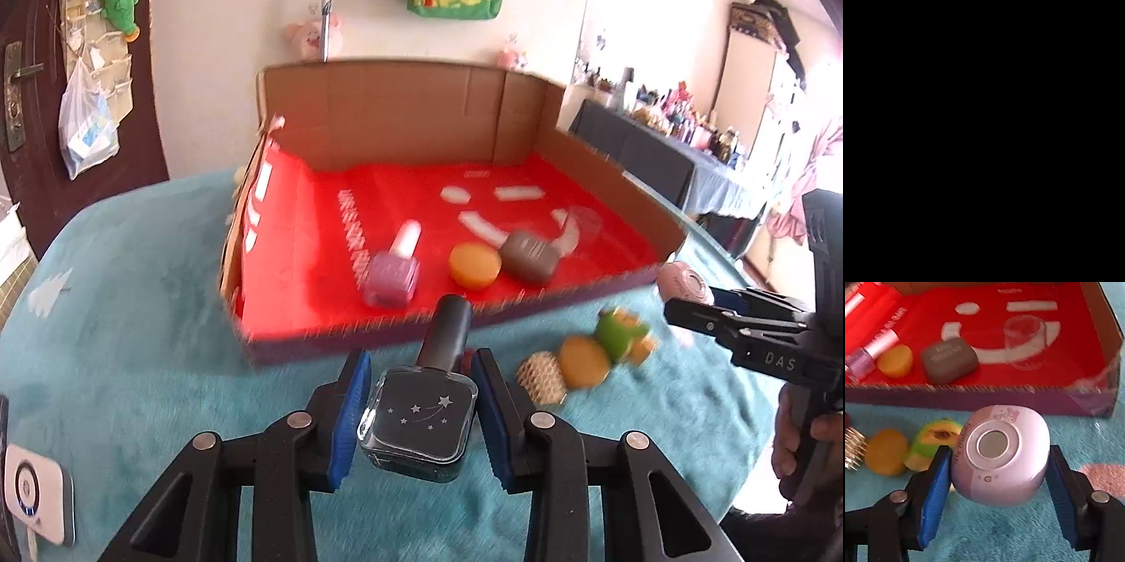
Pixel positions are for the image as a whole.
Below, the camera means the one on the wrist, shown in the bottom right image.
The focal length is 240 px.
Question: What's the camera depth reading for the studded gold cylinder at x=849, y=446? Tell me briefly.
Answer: Maybe 15.6 cm.

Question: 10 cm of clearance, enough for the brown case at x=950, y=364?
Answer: Yes

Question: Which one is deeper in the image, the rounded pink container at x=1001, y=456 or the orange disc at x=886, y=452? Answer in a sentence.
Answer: I think the orange disc.

